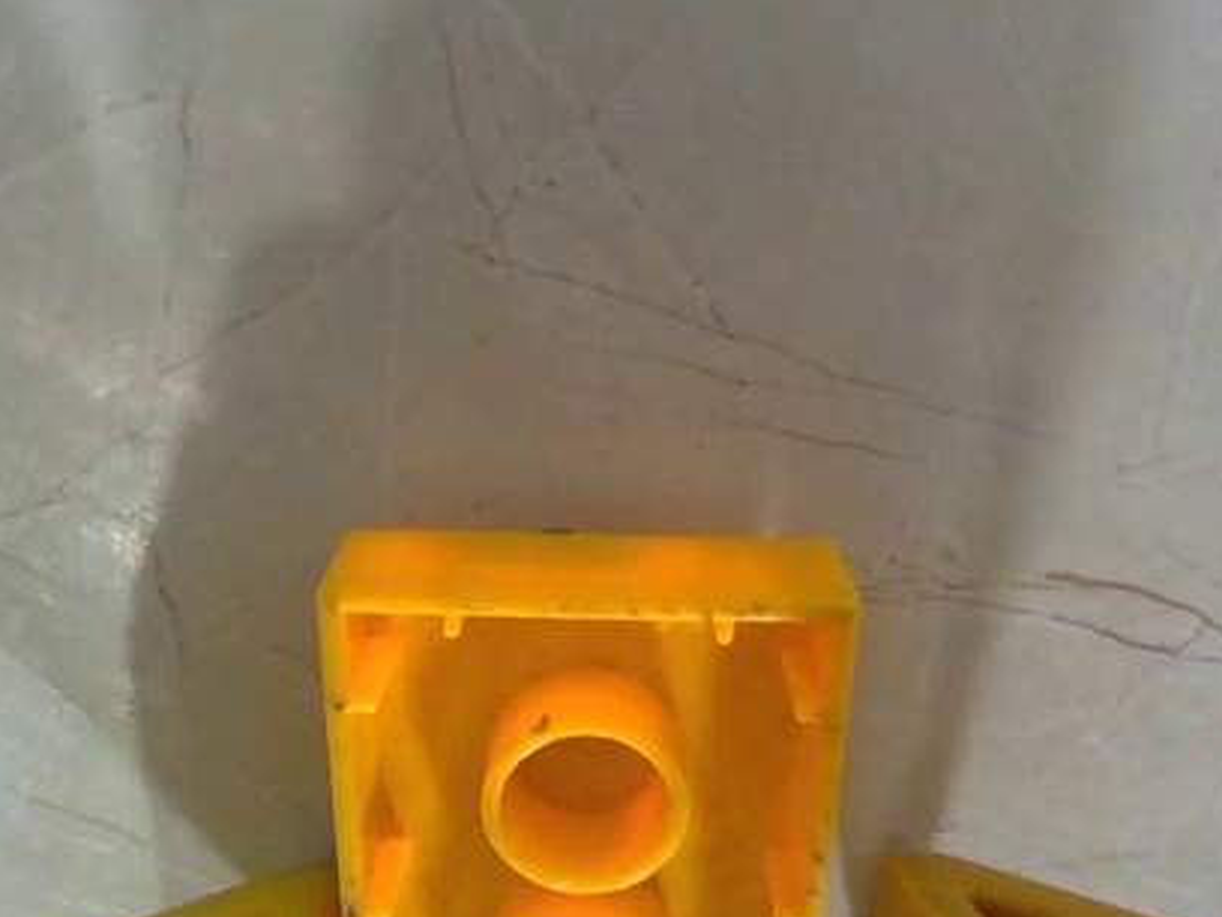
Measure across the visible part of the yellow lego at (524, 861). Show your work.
Actual size: about 3.1 cm
Endpoints: (339, 861), (825, 861)
Size in pixels = 825 - 339 = 486 px
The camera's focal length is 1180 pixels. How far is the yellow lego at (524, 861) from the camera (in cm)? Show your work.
Depth = focal length * actual size / size in pixels = 1180 * 3.1 / 486 = 7.5 cm
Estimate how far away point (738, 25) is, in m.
0.069
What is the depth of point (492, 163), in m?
0.072
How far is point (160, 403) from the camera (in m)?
0.078
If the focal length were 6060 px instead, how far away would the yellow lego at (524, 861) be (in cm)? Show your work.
Depth = focal length * actual size / size in pixels = 6060 * 3.1 / 486 = 38.7 cm
